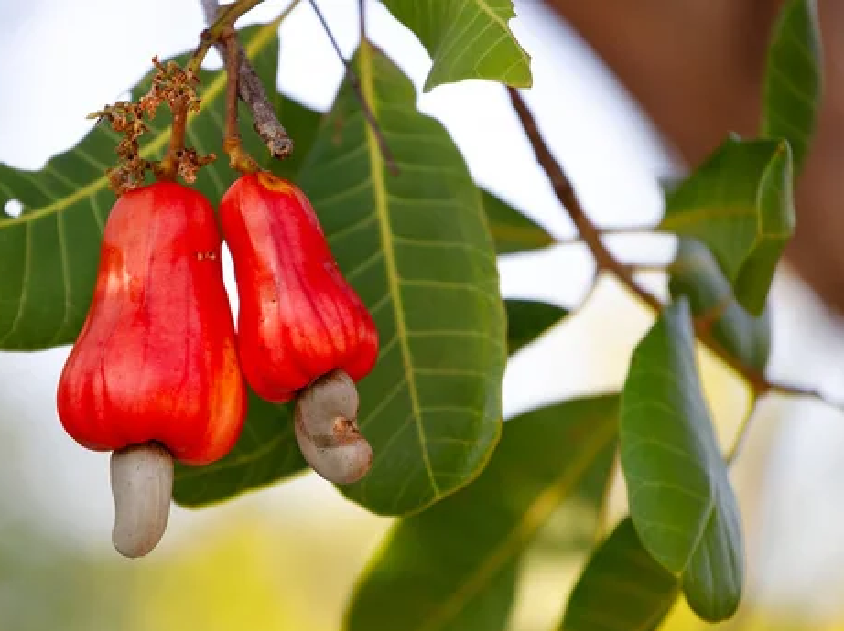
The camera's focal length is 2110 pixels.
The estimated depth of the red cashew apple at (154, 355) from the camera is 54.7 cm.
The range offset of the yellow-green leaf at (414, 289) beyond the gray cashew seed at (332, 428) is 10.1 cm.
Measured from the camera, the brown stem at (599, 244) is 71.5 cm away.
